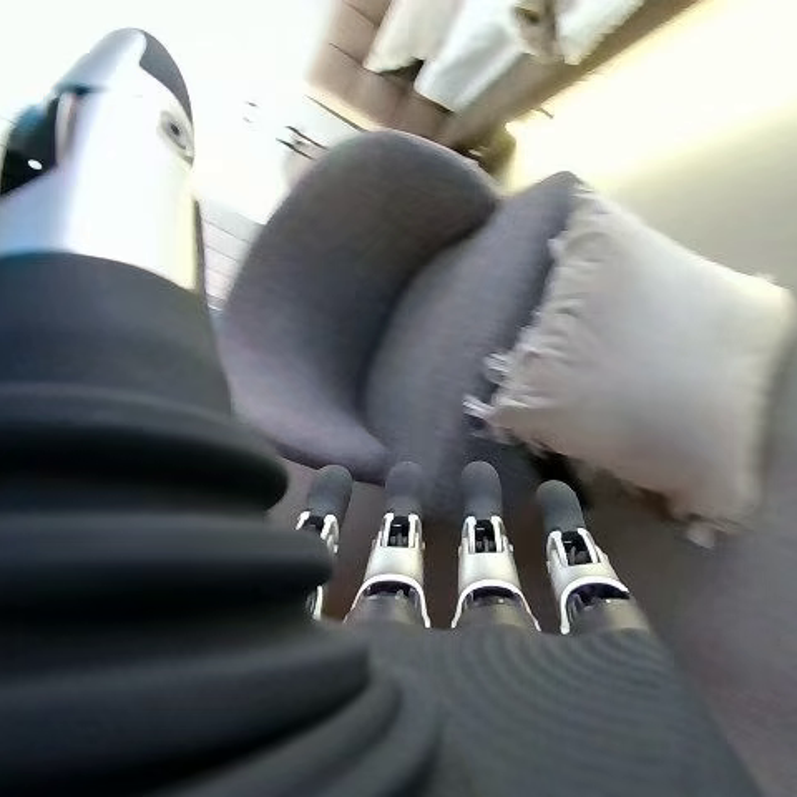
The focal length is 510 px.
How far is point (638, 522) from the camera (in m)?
0.88
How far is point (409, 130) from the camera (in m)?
2.34
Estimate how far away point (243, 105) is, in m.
2.06
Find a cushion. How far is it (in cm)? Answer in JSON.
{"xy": [640, 374], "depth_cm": 70.3}
